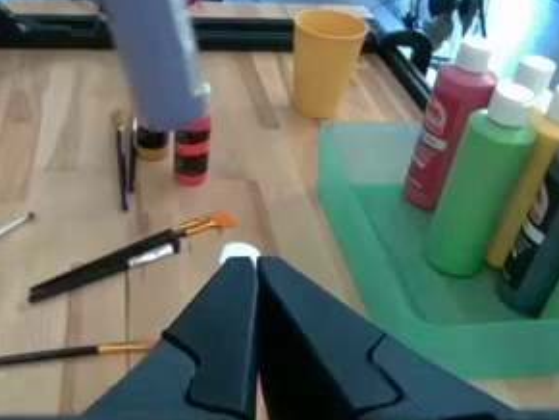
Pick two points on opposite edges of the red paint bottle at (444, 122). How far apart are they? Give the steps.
Real size ≈ 15.8 cm
Endpoints: (407, 198), (484, 42)
Apparent size = √((484 − 407)² + (198 − 42)²) = 174 px
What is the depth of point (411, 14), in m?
2.45
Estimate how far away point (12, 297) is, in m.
0.47
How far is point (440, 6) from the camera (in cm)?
246.2
